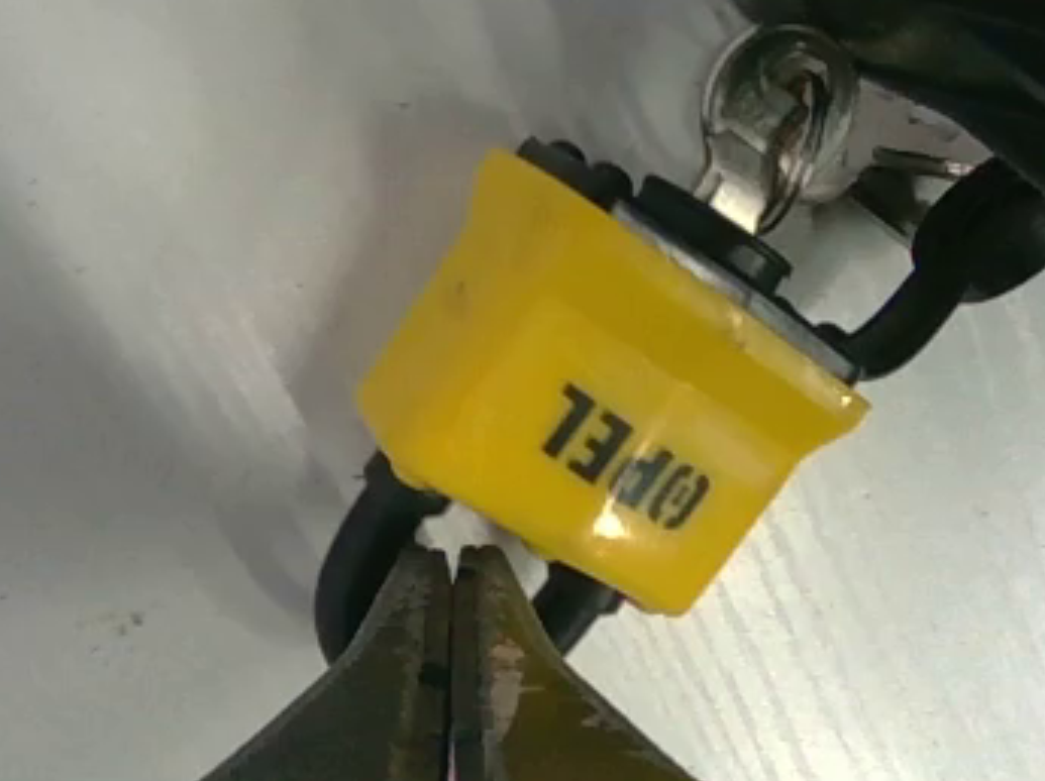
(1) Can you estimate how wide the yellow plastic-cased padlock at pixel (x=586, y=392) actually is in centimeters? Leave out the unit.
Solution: 4.4
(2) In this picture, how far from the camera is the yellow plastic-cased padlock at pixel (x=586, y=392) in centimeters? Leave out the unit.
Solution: 13.5
